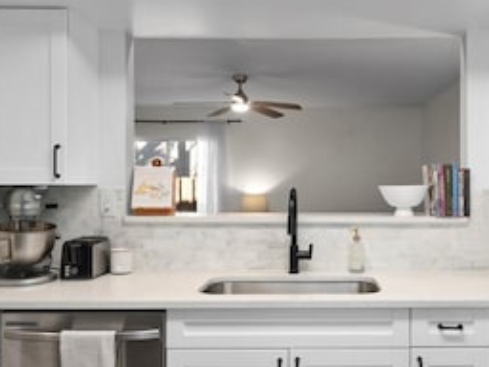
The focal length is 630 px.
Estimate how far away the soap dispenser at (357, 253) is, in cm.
282.0
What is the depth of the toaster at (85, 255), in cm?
263.3
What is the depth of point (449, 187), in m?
2.902
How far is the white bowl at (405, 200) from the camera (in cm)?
296.1
